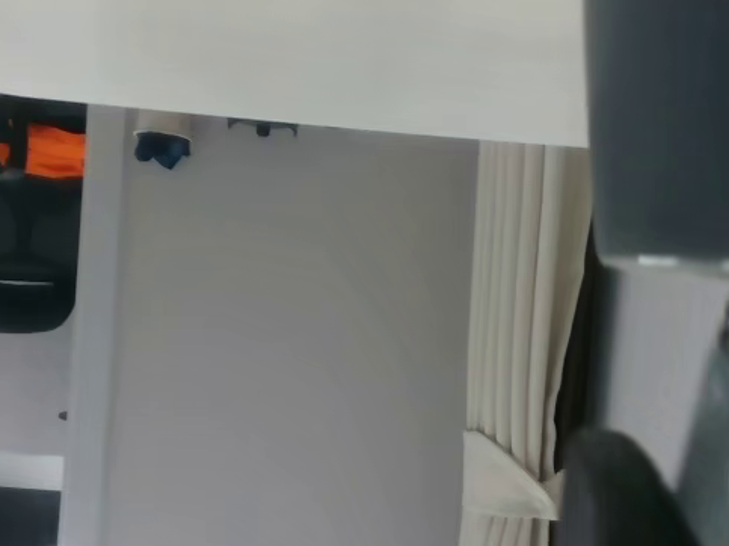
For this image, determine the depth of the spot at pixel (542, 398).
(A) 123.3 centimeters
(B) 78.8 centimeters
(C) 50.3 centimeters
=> A
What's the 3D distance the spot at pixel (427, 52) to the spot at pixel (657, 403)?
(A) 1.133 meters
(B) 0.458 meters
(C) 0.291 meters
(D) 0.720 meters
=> D
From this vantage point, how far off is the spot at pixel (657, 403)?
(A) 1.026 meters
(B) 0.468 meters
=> A
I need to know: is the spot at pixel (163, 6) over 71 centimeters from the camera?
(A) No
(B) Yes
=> A
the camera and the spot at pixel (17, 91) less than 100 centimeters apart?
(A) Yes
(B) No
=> A
